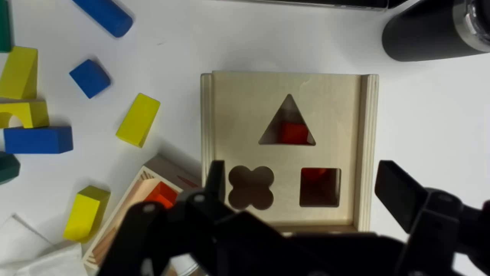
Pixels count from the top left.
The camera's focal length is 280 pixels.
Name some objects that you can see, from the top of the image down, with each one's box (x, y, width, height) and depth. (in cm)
1. black metal tumbler: [382, 0, 108, 61]; 26.6 cm
2. green block: [0, 0, 12, 53]; 32.8 cm
3. yellow block: [0, 46, 38, 53]; 32.8 cm
4. blue cube block: [70, 59, 41, 40]; 32.9 cm
5. wooden shape sorter box: [201, 71, 178, 161]; 23.3 cm
6. yellow block: [116, 93, 44, 55]; 34.1 cm
7. yellow block: [0, 101, 49, 27]; 32.4 cm
8. blue rectangular block: [4, 127, 69, 27]; 32.5 cm
9. green block: [0, 151, 20, 34]; 34.2 cm
10. wooden shape sorter box: [83, 156, 118, 113]; 36.8 cm
11. red block: [301, 168, 26, 14]; 26.1 cm
12. yellow block: [64, 186, 46, 57]; 33.9 cm
13. white tissue: [0, 215, 54, 61]; 37.0 cm

